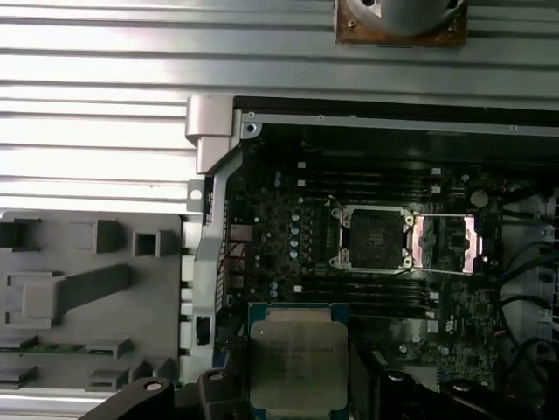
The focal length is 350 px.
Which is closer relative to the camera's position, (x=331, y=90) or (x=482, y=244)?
(x=482, y=244)

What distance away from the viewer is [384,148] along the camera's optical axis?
33.2 centimetres

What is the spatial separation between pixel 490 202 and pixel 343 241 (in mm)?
173

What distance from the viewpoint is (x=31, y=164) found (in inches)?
16.69

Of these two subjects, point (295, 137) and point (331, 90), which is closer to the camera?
point (295, 137)

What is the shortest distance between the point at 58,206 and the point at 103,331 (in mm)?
161

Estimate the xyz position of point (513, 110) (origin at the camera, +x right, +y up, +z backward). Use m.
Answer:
(0.166, 0.073, -0.242)

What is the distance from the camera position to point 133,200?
1.377 feet

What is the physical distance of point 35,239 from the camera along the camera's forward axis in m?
0.41

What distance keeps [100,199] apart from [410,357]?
0.41 metres

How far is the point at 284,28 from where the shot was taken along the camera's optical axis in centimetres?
42.5

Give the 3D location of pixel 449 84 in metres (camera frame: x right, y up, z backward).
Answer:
(0.208, 0.157, -0.417)

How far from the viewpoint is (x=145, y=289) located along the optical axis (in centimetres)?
40.8

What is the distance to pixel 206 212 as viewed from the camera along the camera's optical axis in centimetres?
26.1

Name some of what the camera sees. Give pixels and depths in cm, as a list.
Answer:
- cpu (297,361): 14.9 cm

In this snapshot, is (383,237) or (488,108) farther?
(383,237)

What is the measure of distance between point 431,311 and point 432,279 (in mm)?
35

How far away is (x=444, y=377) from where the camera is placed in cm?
38.4
